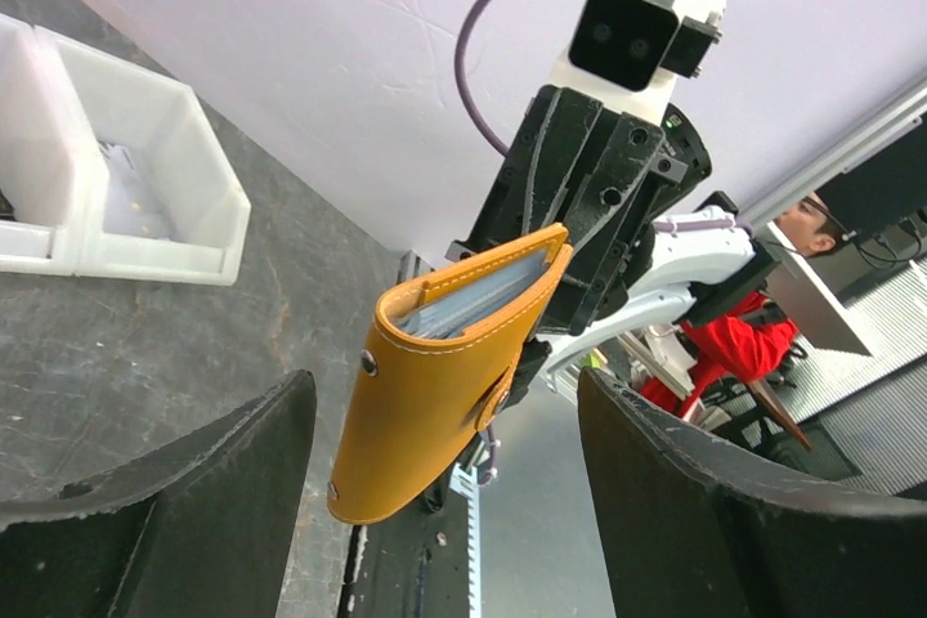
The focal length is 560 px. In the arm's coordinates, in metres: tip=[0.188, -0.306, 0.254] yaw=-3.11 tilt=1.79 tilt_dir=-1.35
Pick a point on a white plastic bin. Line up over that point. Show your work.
White plastic bin: pixel (168, 218)
Going straight down, the gripper lands at: (444, 379)
Gap right in the picture ≈ -0.114 m
Gap up in the picture ≈ 0.327 m
Picture right, in the arm's axes = (cos(yaw), sin(yaw)) = (cos(-3.11), sin(-3.11)) = (-1.000, -0.032)
Picture up, in the arm's axes = (-sin(yaw), cos(yaw)) = (0.032, -1.000)
Move = gap right * picture right + gap up * picture up = -0.114 * (-1.000, -0.032) + 0.327 * (0.032, -1.000) = (0.124, -0.323) m
Target = tip + move = (0.188, -0.306) + (0.124, -0.323) = (0.312, -0.629) m
Distance to move = sqrt(0.124^2 + (-0.323)^2) = 0.346 m
Lined up already (within 0.02 m)? 0.346 >= 0.02, so no
